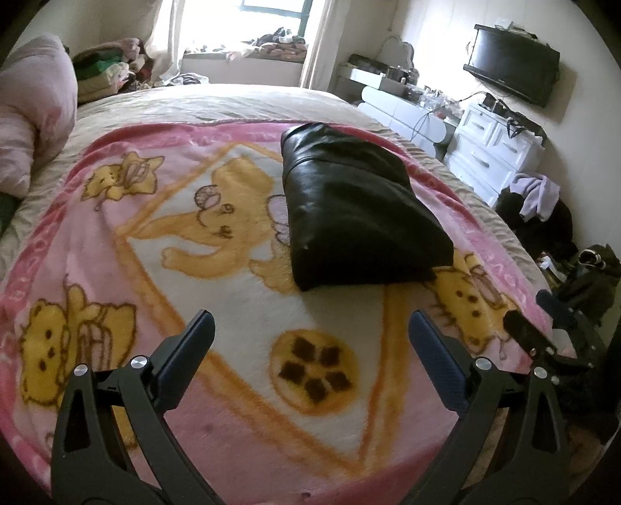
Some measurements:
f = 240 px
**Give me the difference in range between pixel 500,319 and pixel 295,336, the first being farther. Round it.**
around 5 centimeters

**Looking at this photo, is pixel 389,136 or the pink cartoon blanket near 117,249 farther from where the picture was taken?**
pixel 389,136

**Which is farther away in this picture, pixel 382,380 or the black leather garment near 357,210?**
the black leather garment near 357,210

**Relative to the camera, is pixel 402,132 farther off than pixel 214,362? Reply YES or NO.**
YES

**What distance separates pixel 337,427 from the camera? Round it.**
around 17 centimeters

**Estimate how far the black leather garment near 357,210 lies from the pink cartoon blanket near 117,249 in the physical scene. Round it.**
around 33 centimeters

